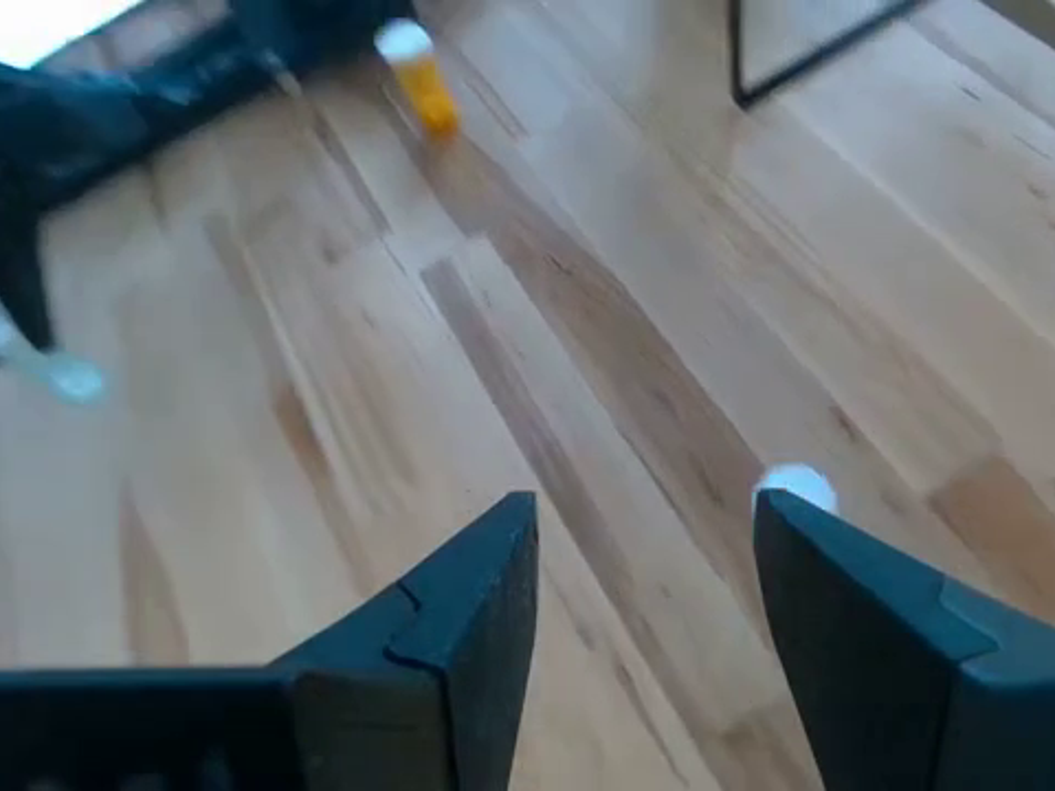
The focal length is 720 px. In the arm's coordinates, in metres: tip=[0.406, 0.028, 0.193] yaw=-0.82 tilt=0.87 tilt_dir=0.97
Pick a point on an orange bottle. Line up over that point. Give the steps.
Orange bottle: at (403, 40)
Going straight down, the gripper lands at: (740, 670)
Error right in the picture ≈ -0.153 m
Error up in the picture ≈ 0.327 m
Picture right, in the arm's axes = (cos(yaw), sin(yaw)) = (cos(-0.82), sin(-0.82)) = (0.682, -0.731)
Picture up, in the arm's axes = (-sin(yaw), cos(yaw)) = (0.731, 0.682)
Move = error right * picture right + error up * picture up = -0.153 * (0.682, -0.731) + 0.327 * (0.731, 0.682) = (0.135, 0.335) m
New position = tip + move = (0.406, 0.028) + (0.135, 0.335) = (0.541, 0.363) m
Length of the move = sqrt(0.135^2 + 0.335^2) = 0.361 m
Lined up before moving (within 0.02 m)? 0.361 >= 0.02, so no
